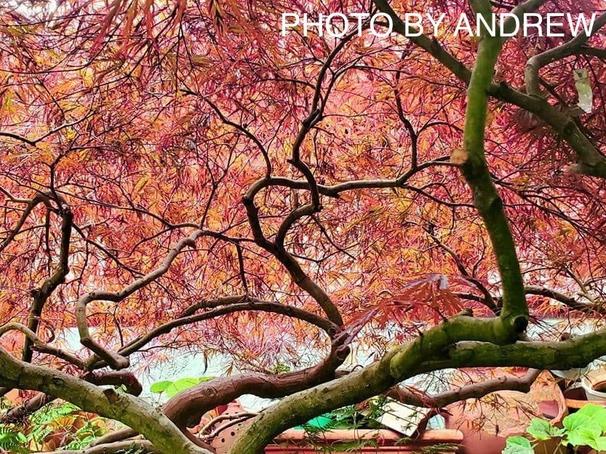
**Question:** Find the depth of the clay pot rim seen at (372, 435). [meters] Return JSON.
**Answer:** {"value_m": 1.97}

**Question:** Which is nearer to us in this shot, the large terracotta planter seen at (509, 420) or the drooping maple branch seen at (465, 390)? Return JSON.
**Answer:** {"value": "drooping maple branch"}

**Question:** Which is at a greater distance from the camera, pixel (553, 33) or pixel (279, 341)? Return JSON.
**Answer:** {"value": "pixel (279, 341)"}

**Question:** what is distance of pixel (383, 135) to the camera
[meters] Return JSON.
**Answer:** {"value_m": 1.64}

**Question:** Tell me how far into the scene pixel (73, 113) sits, measured from the camera. [meters] Return JSON.
**Answer:** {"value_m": 1.51}

